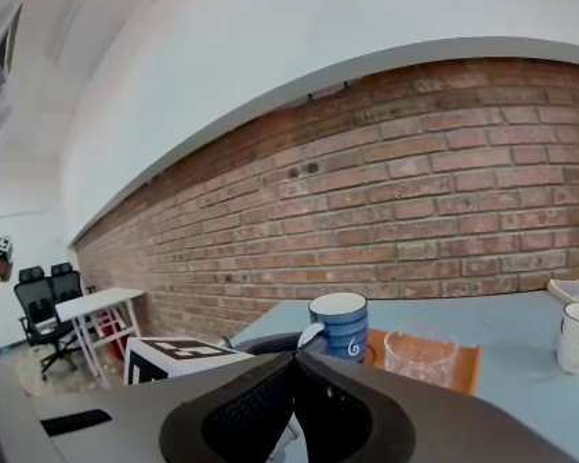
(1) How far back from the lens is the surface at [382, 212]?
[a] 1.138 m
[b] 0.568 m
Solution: b
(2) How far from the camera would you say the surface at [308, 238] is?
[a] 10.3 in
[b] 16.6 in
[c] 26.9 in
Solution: c
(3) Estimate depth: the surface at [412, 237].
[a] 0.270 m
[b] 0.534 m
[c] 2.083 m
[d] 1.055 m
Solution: b
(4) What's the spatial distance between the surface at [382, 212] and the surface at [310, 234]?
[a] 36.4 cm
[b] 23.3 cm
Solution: b
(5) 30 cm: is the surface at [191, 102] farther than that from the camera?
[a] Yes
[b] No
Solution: a
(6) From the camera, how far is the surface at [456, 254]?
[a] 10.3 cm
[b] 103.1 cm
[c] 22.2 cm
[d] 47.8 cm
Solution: d
